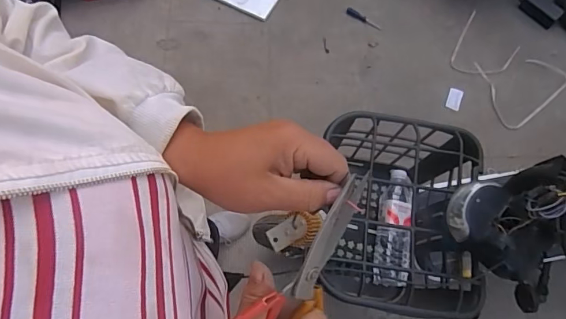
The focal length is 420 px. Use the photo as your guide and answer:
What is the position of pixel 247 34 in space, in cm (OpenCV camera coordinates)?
(-14.5, -51.0, 173.2)

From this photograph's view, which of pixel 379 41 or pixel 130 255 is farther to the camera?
pixel 379 41

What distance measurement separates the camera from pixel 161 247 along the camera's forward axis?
245 millimetres

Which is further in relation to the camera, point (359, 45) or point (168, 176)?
point (359, 45)

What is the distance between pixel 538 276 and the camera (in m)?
1.381

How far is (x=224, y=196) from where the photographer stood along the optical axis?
11.97 inches

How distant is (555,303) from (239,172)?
4.945 feet

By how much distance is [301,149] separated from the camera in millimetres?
297

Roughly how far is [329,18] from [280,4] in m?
0.210

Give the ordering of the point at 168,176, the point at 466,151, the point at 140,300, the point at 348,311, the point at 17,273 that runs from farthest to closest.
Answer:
1. the point at 348,311
2. the point at 466,151
3. the point at 168,176
4. the point at 140,300
5. the point at 17,273

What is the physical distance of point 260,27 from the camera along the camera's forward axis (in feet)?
5.700

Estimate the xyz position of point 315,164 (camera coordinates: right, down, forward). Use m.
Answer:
(0.023, 0.003, 0.302)

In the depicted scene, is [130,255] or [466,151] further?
[466,151]

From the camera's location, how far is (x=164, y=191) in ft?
0.861

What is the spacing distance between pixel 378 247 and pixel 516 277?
29.0 cm

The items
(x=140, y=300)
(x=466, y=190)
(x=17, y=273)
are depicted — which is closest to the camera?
(x=17, y=273)

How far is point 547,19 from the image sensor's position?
6.157 ft

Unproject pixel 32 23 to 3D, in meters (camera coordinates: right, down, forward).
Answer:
(-0.193, -0.105, 0.328)

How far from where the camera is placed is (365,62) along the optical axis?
1.712 meters

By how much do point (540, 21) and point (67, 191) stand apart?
7.117ft

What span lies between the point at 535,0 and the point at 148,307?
7.315 feet

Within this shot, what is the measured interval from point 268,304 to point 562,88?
1916 millimetres

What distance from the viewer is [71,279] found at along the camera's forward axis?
7.70 inches
